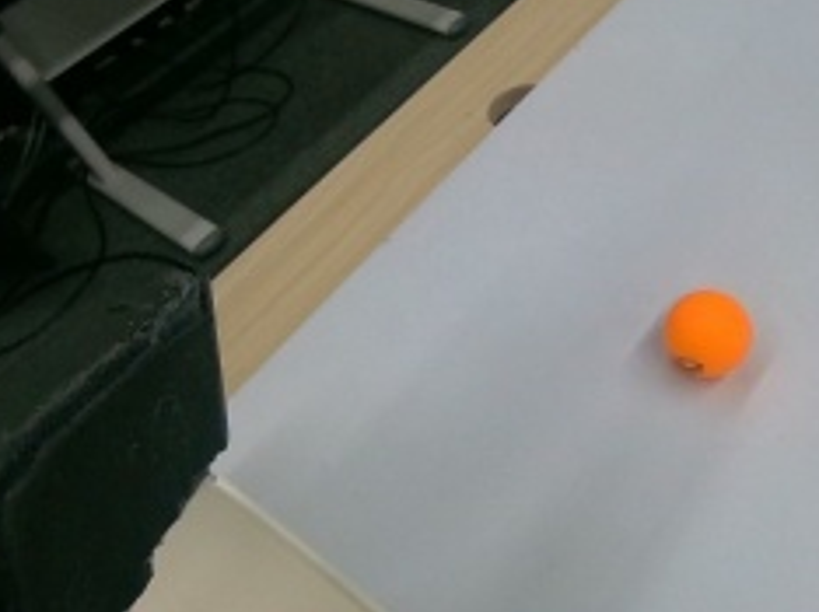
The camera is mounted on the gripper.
Am I right that the orange ball is wider than 54 mm?
A: No
B: Yes
A
